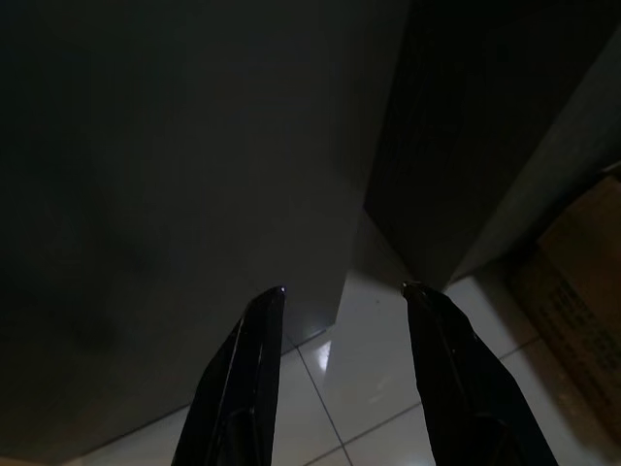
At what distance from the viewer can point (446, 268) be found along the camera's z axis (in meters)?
0.811

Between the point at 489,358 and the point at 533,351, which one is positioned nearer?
the point at 489,358

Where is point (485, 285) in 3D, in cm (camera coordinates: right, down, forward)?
(42.1, 13.6, 95.2)

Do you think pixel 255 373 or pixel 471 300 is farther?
pixel 471 300

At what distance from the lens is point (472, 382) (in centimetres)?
7.4

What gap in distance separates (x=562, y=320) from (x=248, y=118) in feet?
2.689

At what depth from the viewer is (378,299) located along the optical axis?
2.952ft

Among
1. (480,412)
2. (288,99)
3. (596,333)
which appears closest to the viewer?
(480,412)

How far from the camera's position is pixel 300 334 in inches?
30.65

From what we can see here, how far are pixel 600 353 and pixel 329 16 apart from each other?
0.820 meters

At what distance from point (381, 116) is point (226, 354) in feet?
1.108

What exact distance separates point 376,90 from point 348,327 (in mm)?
617

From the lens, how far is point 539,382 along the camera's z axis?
0.838 m

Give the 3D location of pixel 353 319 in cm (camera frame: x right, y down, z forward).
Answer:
(9.5, 19.9, 87.4)

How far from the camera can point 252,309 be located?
0.316 feet

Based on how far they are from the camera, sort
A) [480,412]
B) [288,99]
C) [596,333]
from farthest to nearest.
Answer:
[596,333] → [288,99] → [480,412]

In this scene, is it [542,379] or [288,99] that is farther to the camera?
[542,379]

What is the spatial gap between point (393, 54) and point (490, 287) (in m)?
0.773

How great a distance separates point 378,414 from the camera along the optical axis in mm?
780

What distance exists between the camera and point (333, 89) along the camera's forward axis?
0.317 meters

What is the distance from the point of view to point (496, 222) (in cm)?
68.7

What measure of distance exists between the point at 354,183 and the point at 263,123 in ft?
0.558

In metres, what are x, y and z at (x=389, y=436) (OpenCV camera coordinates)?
(0.152, 0.397, 0.761)
